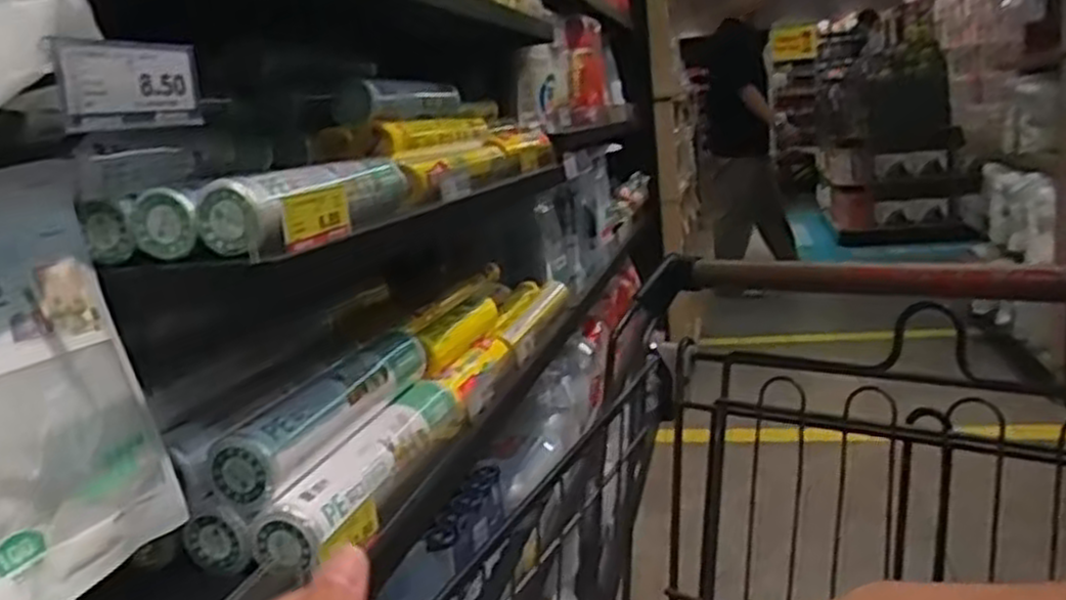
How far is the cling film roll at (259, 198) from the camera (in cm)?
66.1
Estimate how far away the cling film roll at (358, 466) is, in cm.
74.1
